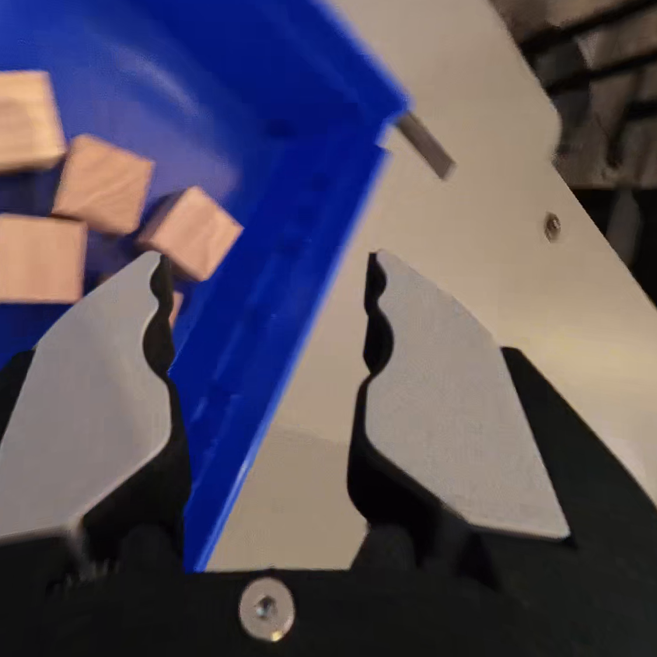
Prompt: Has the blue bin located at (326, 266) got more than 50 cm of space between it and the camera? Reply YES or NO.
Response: NO.

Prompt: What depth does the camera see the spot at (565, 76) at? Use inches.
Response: 68.0 in.

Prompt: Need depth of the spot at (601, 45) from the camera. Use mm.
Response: 1984 mm.

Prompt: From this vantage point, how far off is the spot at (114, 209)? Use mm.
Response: 221 mm.

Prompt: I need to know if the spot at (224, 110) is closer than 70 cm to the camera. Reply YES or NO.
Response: YES.

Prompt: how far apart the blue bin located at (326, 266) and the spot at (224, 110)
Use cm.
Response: 13.9 cm.

